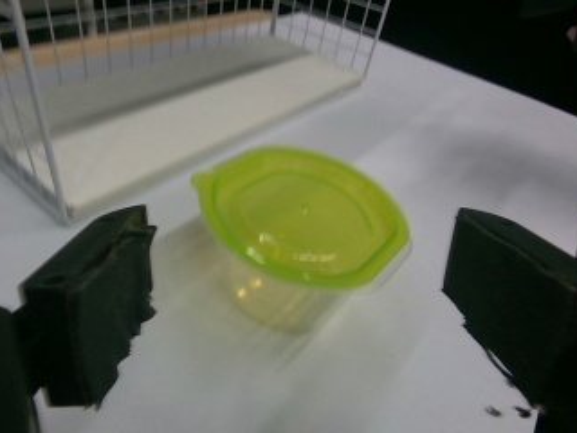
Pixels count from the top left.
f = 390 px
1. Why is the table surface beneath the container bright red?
The table surface is not red; it is white or very pale.
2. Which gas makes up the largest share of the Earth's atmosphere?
Nitrogen makes up the largest share of the Earth's atmosphere.
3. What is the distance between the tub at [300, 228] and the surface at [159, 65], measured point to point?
Approx. 12.0 inches.
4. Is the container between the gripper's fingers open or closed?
Closed with a lid
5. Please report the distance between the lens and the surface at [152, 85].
Approx. 14.6 inches.
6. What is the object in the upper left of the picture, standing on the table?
It is a white wire rack or basket with a flat, pale base.
